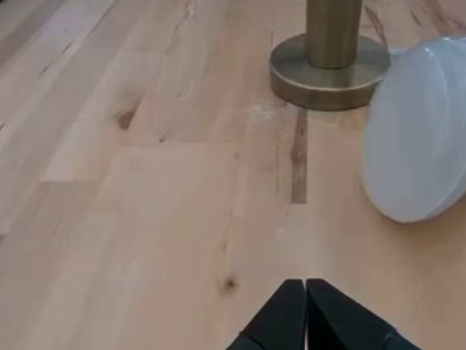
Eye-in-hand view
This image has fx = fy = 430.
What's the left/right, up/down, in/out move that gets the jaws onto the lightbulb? 71mm right, 24mm up, 106mm forward
